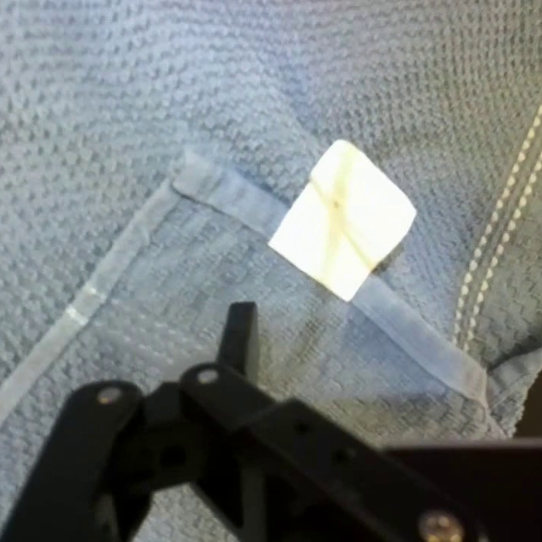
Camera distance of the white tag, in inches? 7.1 inches
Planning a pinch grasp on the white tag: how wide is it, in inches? 1.4 inches
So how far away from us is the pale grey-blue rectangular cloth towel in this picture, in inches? 6.7 inches
